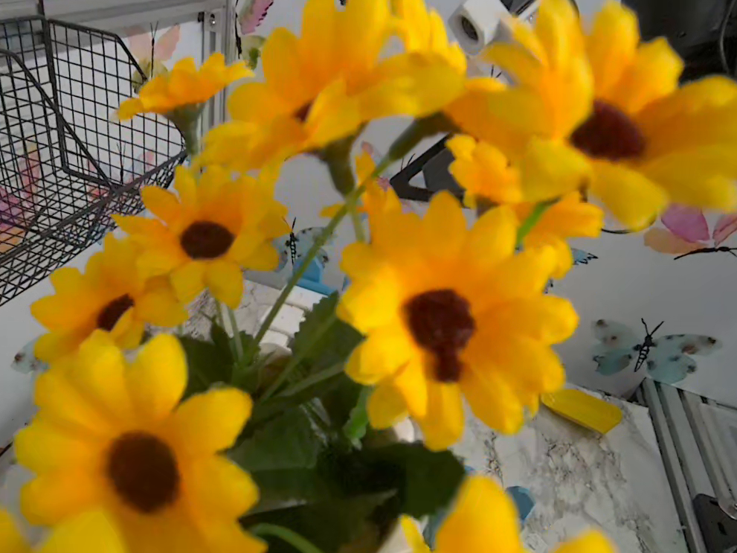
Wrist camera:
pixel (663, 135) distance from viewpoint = 0.130 m
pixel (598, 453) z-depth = 0.706 m
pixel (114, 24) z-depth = 0.504 m
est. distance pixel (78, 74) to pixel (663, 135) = 0.517 m
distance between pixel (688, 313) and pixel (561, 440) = 0.255 m
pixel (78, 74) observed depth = 0.470 m
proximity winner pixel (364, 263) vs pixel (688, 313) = pixel (364, 263)
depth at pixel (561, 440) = 0.708 m
